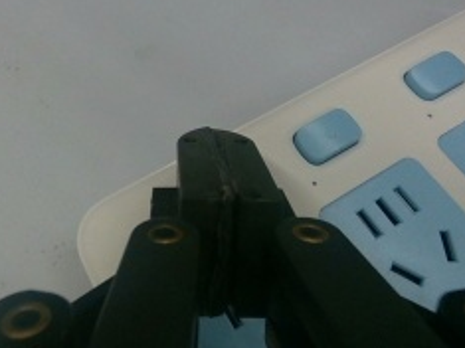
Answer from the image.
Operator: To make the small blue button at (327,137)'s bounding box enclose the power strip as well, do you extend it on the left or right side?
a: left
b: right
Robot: b
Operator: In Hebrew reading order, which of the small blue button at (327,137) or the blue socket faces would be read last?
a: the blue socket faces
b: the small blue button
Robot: b
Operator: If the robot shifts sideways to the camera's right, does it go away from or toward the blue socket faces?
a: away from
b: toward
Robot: b
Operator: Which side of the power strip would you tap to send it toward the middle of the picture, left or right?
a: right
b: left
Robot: a
